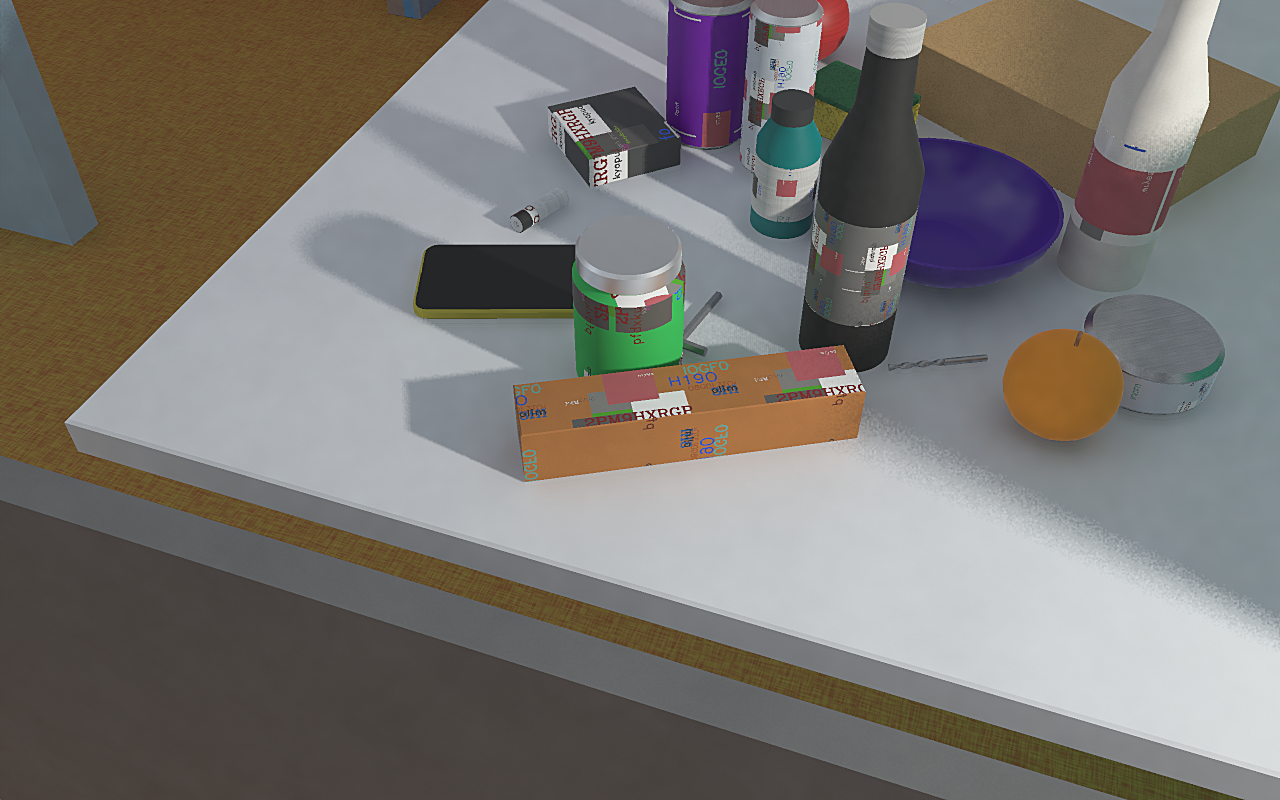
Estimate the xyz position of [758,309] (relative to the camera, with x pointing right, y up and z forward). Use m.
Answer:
(0.082, 0.063, 0.804)

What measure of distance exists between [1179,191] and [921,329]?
0.266 m

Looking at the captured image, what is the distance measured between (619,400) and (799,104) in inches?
10.57

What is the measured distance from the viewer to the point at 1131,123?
73.6 centimetres

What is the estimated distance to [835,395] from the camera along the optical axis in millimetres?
685

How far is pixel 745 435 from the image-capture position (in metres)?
0.694

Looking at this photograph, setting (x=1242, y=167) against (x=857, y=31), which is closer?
(x=1242, y=167)

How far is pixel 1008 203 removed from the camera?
862 millimetres

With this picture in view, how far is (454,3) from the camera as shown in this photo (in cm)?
322.9

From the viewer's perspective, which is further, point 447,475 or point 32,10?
point 32,10

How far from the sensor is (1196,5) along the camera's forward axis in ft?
2.258

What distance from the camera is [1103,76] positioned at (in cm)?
91.6

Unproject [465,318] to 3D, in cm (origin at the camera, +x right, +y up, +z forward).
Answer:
(-11.9, 5.6, 79.3)

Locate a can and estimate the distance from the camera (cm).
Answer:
(777, 61), 84.7 cm

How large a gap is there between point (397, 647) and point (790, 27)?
22.22 inches

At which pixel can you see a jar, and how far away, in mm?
(628, 296), 675 mm

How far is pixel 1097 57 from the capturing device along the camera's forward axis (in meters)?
0.939

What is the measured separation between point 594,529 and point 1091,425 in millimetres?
297

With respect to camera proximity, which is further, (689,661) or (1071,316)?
(689,661)
